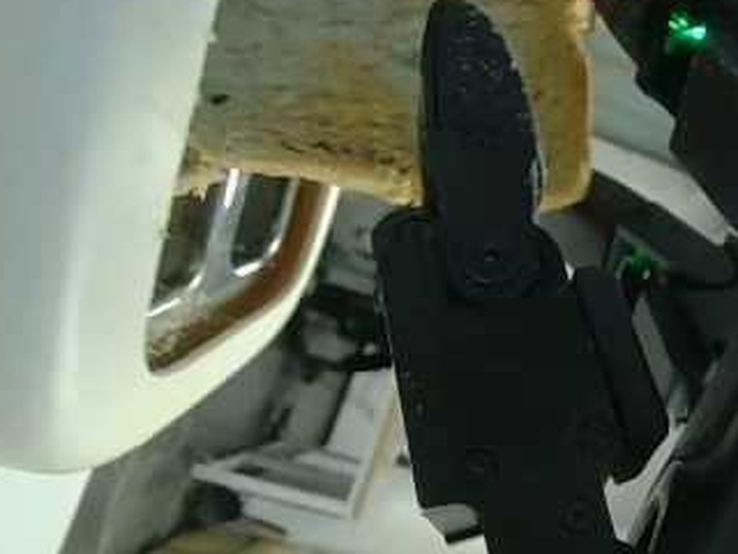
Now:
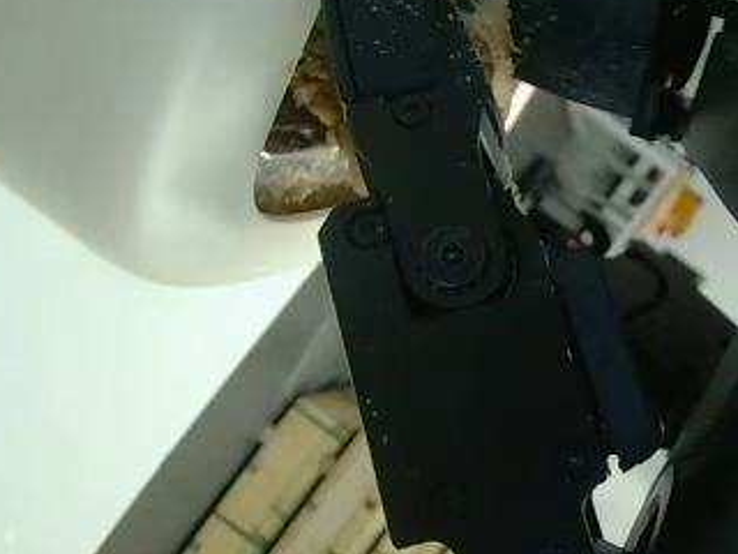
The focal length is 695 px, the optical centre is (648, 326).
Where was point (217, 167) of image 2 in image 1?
[126, 323]
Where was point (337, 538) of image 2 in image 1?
out of view
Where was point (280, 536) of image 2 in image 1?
out of view
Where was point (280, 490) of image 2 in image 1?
out of view
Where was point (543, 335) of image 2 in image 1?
moved
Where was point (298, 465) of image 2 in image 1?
out of view
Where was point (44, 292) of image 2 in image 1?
out of view
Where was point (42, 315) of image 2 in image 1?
out of view
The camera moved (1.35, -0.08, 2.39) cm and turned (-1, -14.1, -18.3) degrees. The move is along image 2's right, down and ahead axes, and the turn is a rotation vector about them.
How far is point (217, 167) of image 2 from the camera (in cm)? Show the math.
Match in image 1: (126, 323)
Lens distortion: small
Without the rotation = (126, 323) rotated by (1, 14.1, 18.3) degrees = (377, 194)
Disparity in x = 377 - 217 = 160 px
Pixels from centre = 377 - 648 = -271 px
Depth = (focal length · move right - pixels from centre · move ahead) / disparity = (695 · 1.35 - (-271) · 2.39) / 160 = (938.25 - (-647.69)) / 160 = 1585.94 / 160 = 9.9 cm
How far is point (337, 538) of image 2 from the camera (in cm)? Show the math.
Match in image 1: out of view, so can't triangulate
Depth by eye ≈ 288.8 cm
